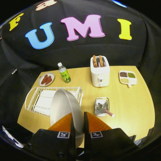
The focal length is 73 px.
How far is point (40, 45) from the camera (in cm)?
56.1
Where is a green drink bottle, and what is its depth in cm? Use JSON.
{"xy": [64, 73], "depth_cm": 51.8}
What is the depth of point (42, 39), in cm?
50.6
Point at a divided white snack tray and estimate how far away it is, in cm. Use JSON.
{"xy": [127, 77], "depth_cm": 48.4}
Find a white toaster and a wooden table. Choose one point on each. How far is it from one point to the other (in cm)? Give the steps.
White toaster: at (100, 71), depth ~ 40.5 cm
Wooden table: at (132, 105), depth ~ 35.1 cm
Difference across the image ~ 31.3 cm
Depth difference = 40.5 - 35.1 = 5.4 cm
Straight-line distance = sqrt(difference across the image**2 + depth difference**2) = sqrt(31.3**2 + 5.4**2) = 31.8 cm
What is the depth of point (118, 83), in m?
0.492
